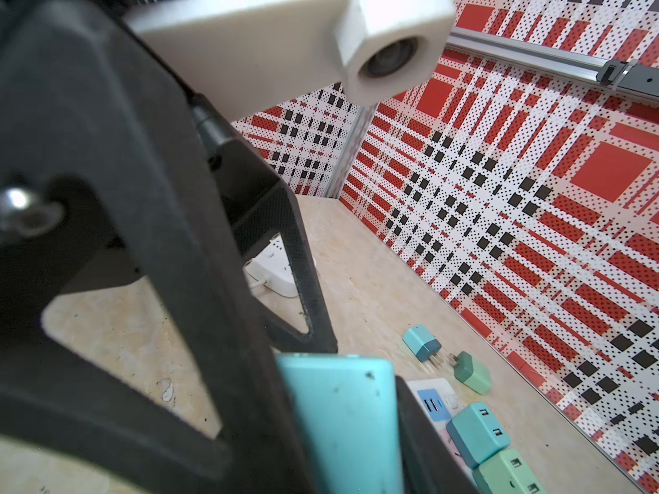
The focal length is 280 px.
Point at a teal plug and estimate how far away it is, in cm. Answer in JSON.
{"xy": [472, 373], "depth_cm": 41.3}
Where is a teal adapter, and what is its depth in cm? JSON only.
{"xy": [475, 429], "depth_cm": 27.7}
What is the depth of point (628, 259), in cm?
44.4
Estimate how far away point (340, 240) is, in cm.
64.4
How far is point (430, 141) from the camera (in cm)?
68.0
